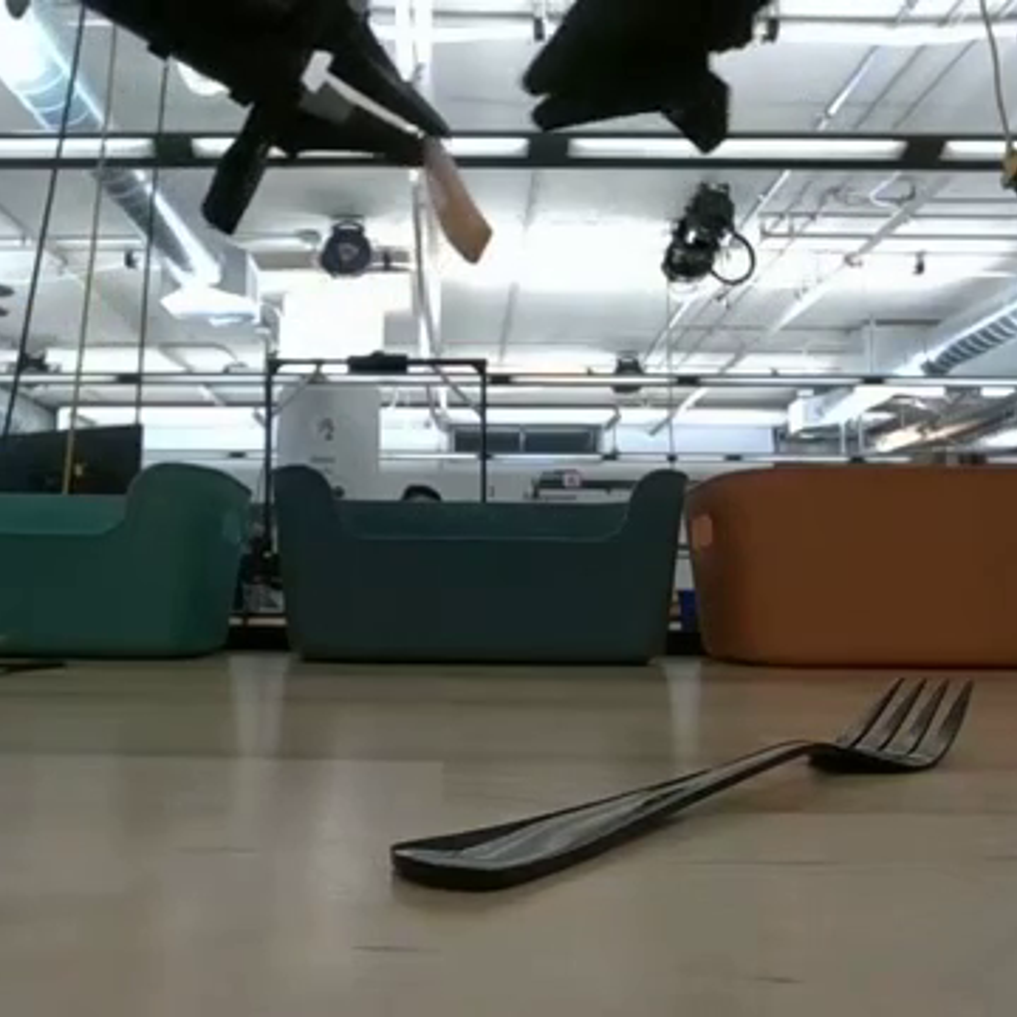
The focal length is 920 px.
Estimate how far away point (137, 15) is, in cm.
42.5
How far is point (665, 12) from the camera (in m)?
0.39
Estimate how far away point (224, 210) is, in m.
0.48
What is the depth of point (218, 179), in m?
0.47
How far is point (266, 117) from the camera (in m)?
0.45
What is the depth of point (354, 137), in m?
0.46
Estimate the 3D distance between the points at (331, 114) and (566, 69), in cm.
12.2
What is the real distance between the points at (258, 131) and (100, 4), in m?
0.09
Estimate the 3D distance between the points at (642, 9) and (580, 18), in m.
0.03
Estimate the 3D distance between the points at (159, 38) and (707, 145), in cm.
27.8
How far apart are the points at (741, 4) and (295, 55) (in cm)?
20.5
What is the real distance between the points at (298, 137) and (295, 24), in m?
0.09
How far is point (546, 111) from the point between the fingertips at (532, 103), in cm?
1.3
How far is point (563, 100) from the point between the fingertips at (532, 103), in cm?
1.9
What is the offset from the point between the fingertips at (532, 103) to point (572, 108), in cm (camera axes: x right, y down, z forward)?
1.9, -0.1, 0.7
